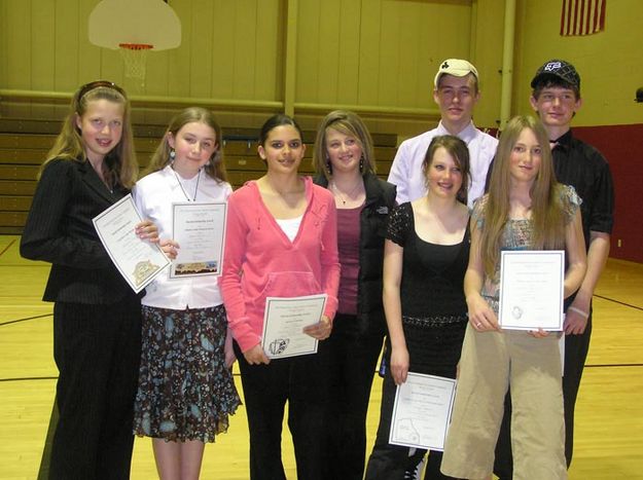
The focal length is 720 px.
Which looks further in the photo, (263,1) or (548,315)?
(263,1)

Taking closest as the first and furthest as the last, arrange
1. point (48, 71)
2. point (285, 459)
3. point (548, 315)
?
point (548, 315)
point (285, 459)
point (48, 71)

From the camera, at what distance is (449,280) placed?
2863 millimetres

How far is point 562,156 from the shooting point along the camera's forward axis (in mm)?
3166

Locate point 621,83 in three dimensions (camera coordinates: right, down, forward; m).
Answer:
(4.84, -2.52, 11.54)

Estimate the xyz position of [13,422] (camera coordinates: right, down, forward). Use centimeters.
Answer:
(-180, 107, 419)

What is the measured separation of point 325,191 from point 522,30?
42.3 ft

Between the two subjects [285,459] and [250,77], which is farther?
[250,77]

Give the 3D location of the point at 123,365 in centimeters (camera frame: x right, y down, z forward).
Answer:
(-77, 49, 279)

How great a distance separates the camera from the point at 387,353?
9.90 ft

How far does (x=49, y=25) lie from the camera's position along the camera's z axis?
1320 cm

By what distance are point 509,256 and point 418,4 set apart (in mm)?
12985

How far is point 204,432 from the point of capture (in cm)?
285

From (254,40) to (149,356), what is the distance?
12.0 meters

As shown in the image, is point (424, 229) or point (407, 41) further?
point (407, 41)

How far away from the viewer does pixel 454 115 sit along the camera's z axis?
350cm

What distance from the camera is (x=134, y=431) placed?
9.37 ft

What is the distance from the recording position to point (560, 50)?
13.2m

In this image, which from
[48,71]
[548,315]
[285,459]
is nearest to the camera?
[548,315]

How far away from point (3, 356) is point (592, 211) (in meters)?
4.51

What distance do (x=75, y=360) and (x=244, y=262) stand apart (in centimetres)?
73

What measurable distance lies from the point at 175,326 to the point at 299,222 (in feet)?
2.11

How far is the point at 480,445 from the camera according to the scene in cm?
269
